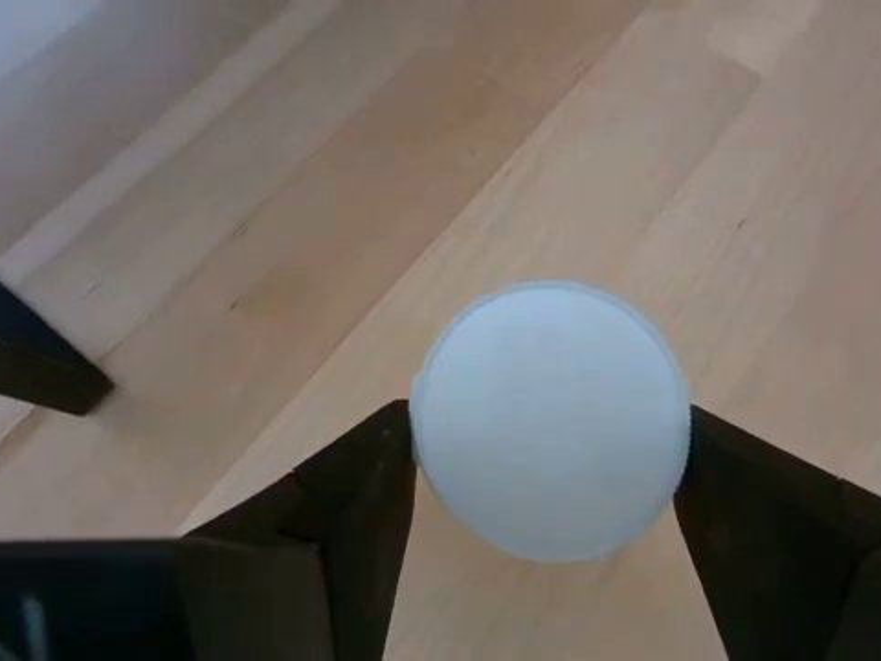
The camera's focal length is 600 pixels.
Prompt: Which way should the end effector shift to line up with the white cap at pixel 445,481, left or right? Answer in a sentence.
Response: The white cap at pixel 445,481 is positioned to the gripper's left.

